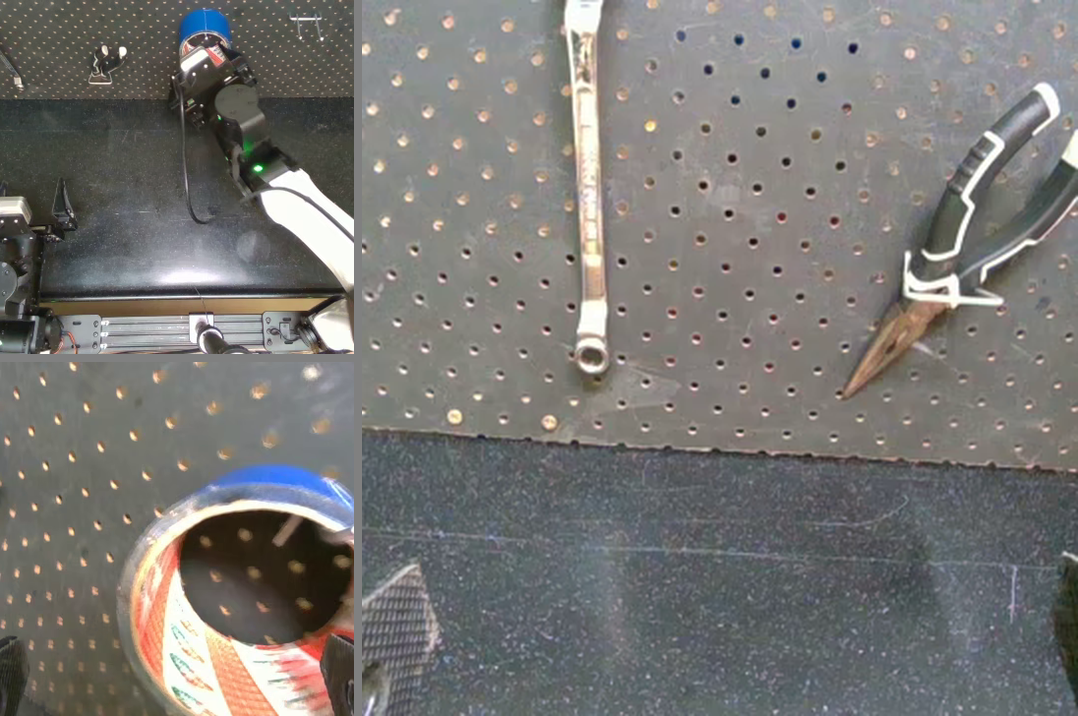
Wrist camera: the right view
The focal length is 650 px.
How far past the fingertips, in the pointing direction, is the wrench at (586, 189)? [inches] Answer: 9.0 inches
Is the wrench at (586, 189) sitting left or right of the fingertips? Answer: Left
